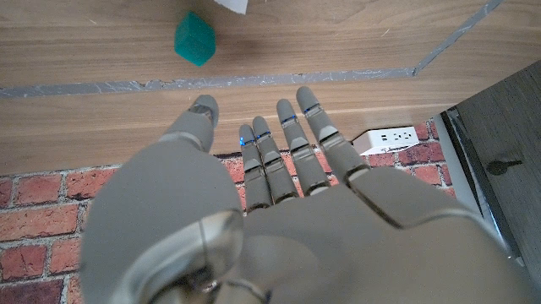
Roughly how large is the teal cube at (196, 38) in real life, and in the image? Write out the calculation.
Physical size ≈ 3.5 cm
Edge pixels: (182, 56), (208, 24)
Size in pixels = √((208 − 182)² + (56 − 24)²) = 41 px
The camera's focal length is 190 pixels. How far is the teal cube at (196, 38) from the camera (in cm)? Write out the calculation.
Depth = focal length × physical size / size in pixels = 190 × 3.5 / 41 = 16.2 cm
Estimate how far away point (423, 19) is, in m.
0.196
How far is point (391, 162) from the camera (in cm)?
55.0
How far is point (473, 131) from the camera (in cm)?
119.7
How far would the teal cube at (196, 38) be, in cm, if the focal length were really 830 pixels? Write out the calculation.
Depth = focal length × physical size / size in pixels = 830 × 3.5 / 41 = 70.9 cm
